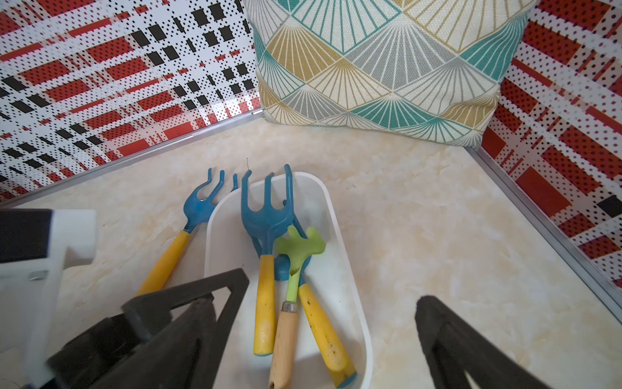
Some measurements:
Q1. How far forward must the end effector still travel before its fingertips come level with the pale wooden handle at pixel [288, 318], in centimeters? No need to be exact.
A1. 10cm

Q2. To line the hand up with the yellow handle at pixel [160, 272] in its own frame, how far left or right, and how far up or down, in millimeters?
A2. left 223mm, down 152mm

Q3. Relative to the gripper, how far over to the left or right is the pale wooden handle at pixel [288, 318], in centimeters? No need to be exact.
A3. left 3cm

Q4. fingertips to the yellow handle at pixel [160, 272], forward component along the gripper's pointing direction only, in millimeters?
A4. 171mm

